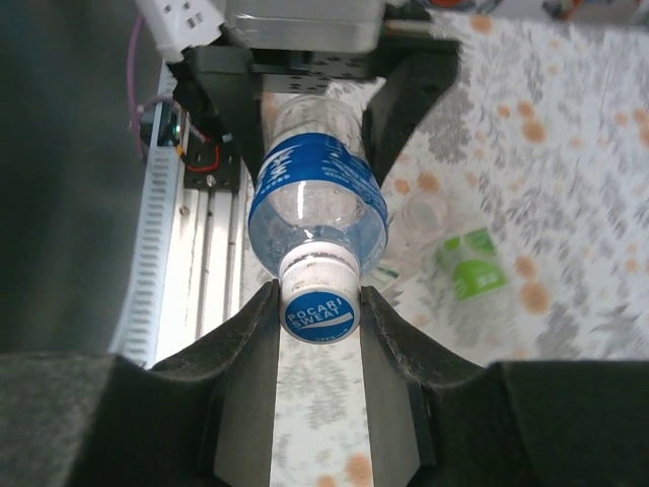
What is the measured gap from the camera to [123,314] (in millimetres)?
456

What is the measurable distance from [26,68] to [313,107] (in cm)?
54.0

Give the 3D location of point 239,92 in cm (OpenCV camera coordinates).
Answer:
(-3.7, -6.3, 16.8)

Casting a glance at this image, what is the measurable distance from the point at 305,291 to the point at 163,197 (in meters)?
0.430

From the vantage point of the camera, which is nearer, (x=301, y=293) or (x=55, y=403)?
(x=55, y=403)

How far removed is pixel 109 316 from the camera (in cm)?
45.4

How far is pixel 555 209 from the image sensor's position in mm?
570

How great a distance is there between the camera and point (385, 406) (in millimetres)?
92

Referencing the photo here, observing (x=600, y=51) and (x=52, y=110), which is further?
(x=600, y=51)

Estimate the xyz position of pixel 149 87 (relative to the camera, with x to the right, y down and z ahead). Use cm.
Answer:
(-24.9, -21.7, 55.6)

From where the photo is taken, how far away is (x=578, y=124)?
627 millimetres

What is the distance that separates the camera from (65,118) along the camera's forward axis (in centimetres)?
52.6

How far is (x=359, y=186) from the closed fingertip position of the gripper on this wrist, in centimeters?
5.0

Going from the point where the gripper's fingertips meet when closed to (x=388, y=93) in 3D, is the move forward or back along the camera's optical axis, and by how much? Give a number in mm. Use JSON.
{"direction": "forward", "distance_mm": 42}

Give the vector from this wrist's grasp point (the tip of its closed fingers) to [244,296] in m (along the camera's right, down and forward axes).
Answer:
(-0.096, 0.046, 0.328)

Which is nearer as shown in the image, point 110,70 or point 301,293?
point 301,293

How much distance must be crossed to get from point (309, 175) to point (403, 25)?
70 mm

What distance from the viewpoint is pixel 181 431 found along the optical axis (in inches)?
2.13

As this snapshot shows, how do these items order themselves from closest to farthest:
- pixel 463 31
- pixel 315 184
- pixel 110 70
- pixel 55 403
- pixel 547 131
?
pixel 55 403, pixel 315 184, pixel 110 70, pixel 547 131, pixel 463 31

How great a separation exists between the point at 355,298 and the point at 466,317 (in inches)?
16.14

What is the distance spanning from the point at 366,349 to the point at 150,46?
61.6 cm

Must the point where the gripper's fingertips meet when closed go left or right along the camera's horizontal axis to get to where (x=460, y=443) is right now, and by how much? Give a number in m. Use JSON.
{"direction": "right", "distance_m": 0.019}

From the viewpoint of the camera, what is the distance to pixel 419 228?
0.323 metres

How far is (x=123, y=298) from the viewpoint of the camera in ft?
1.514

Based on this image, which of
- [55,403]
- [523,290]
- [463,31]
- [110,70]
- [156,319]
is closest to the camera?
[55,403]

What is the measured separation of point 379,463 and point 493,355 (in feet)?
1.459

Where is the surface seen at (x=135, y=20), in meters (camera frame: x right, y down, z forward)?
(-0.285, -0.330, 0.590)
